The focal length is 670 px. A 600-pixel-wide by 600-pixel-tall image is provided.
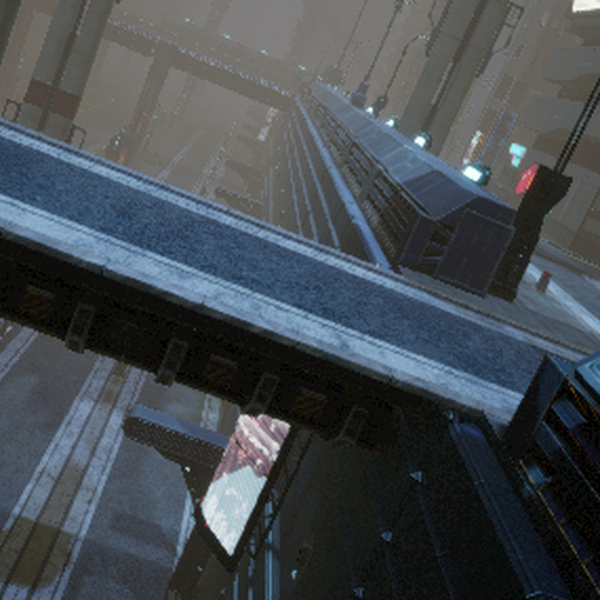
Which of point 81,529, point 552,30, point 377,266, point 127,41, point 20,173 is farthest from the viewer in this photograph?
point 127,41

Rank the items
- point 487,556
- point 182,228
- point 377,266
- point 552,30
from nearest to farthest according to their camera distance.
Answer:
point 487,556, point 182,228, point 377,266, point 552,30

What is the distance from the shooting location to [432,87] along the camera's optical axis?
28.1 meters

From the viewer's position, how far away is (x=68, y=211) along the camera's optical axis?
9.14 metres

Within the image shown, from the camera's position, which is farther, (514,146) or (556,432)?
(514,146)

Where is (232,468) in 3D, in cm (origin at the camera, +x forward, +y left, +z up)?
(1938, 188, -437)

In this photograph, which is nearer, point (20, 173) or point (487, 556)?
point (487, 556)

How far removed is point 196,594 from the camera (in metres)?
21.3

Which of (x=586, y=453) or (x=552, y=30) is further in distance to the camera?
(x=552, y=30)

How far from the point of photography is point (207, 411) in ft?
98.9

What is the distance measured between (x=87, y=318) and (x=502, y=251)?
8887 mm

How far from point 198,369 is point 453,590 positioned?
4.11m

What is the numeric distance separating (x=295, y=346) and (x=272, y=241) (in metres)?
3.98

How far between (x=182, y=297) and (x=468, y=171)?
10851 millimetres

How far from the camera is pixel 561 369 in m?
7.56

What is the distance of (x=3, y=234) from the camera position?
7.75 meters

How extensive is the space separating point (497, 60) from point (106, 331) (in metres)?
53.4

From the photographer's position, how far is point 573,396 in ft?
24.5

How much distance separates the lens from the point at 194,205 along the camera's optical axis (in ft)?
39.6

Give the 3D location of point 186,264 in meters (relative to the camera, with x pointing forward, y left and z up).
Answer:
(9.21, 1.56, 0.55)

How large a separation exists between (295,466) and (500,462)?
22.8ft

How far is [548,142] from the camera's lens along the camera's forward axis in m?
38.2

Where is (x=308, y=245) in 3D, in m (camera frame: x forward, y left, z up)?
(12.85, -0.15, 1.14)
